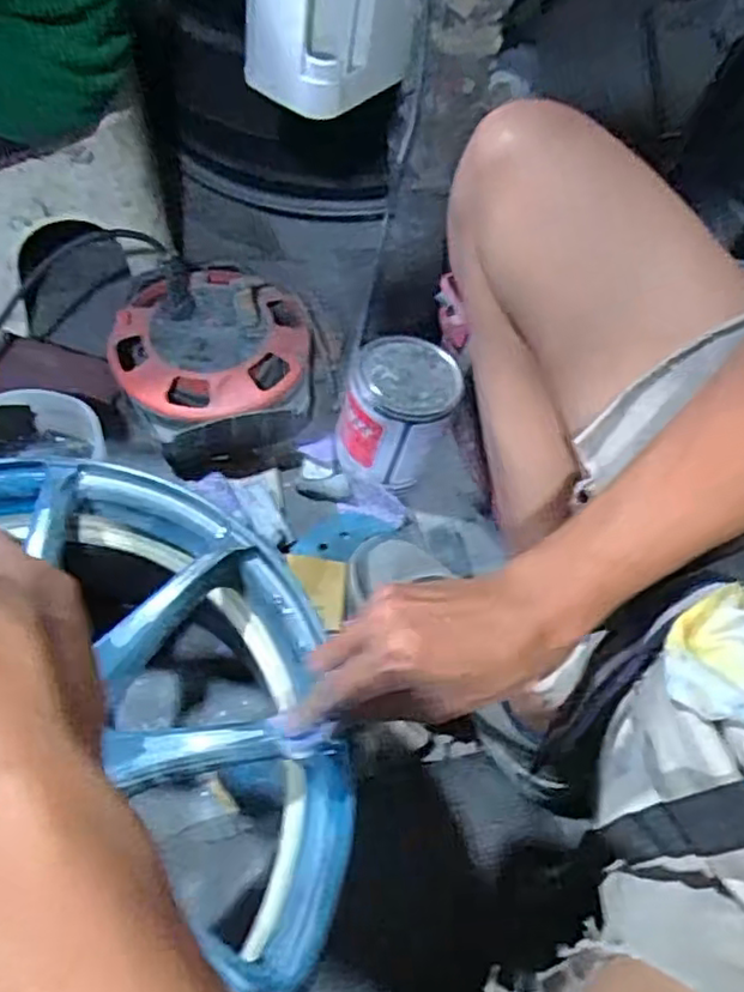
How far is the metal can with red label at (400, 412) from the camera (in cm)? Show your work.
Endpoints: (421, 339), (370, 484)
Physical size ≈ 15.2 cm
Size in the image = √((421 − 370)² + (484 − 339)²) = 154 px
Focal length ≈ 770 px
Distance = focal length × physical size / size in the image = 770 × 15.2 / 154 = 76.0 cm
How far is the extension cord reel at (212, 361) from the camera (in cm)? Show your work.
Endpoints: (201, 267), (199, 479)
Physical size ≈ 22.0 cm
Size in the image = √((201 − 199)² + (479 − 267)²) = 212 px
Distance = focal length × physical size / size in the image = 770 × 22.0 / 212 = 79.9 cm
